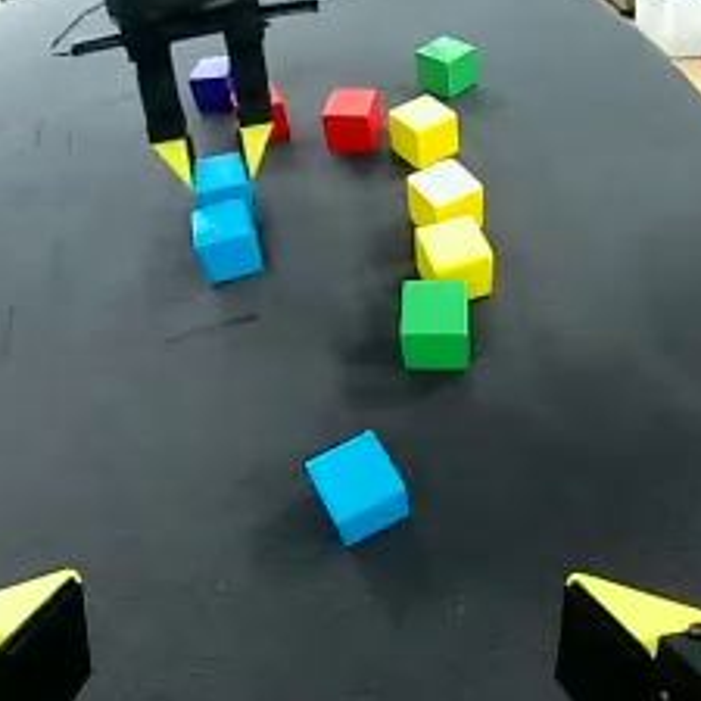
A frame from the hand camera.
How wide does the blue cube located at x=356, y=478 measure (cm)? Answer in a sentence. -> The blue cube located at x=356, y=478 is approximately 3.1 cm in width.
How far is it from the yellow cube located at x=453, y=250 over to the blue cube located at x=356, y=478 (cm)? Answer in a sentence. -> The estimated distance from the blue cube located at x=356, y=478 to the yellow cube located at x=453, y=250 is 12.2 cm.
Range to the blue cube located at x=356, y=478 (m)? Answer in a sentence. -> The camera sees the blue cube located at x=356, y=478 at a depth of 0.250 m.
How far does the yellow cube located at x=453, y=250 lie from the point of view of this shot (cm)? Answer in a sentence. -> From the viewpoint of this photo, the yellow cube located at x=453, y=250 is 30.6 cm away.
